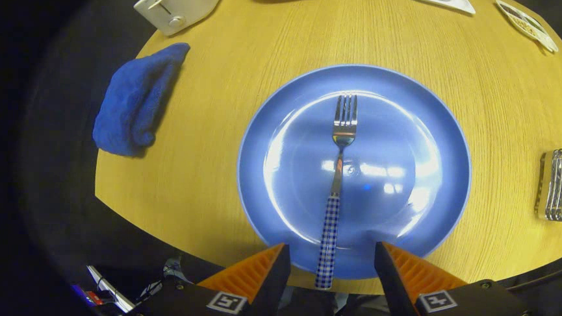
what depth is the fork at pixel column 336, row 189 at
[inches] Round it. 7 in
Estimate the distance from the camera to the point at column 288, row 224. [inches] Round it. 7 in
Does the blue plate at pixel column 434, row 117 fall at a range of less than 10 in from the camera? Write 1 for yes and 0 for no. 1
How far do you reckon the blue plate at pixel column 434, row 117 is from the fork at pixel column 336, row 189 (inches)? Round it. 5 in
The point at column 398, row 67 from the point at column 435, row 104, distance (inches)? Round it. 3 in
Tell me how far into the scene the point at column 303, row 25 sits, measured from the camera. [inches] Round it. 10 in
Calculate the distance from the point at column 437, row 119 to the point at column 288, row 224. [inches] Round it. 7 in
